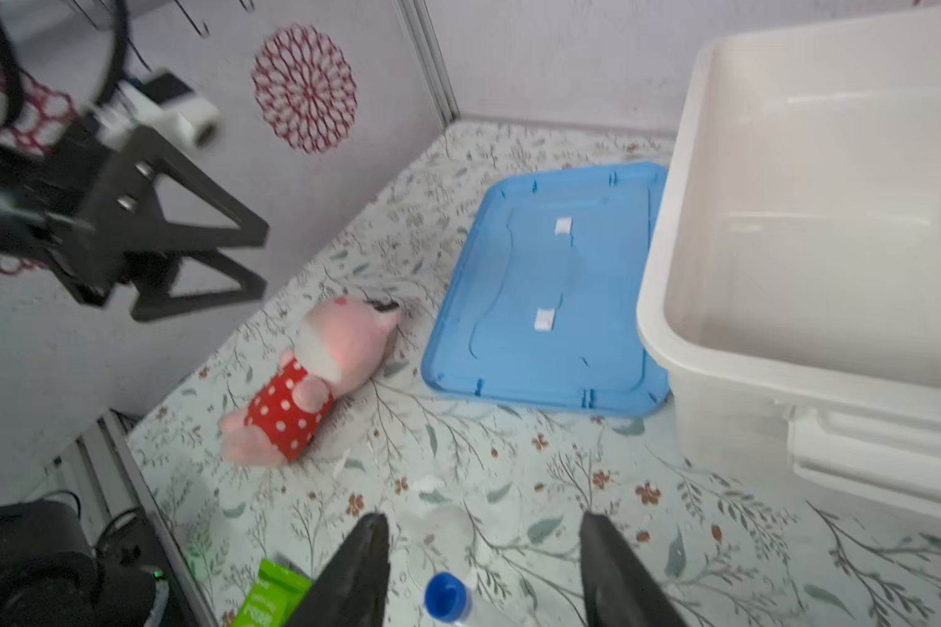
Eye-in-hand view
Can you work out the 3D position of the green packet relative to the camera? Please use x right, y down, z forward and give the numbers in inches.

(-6.6, 8.7, 13.4)

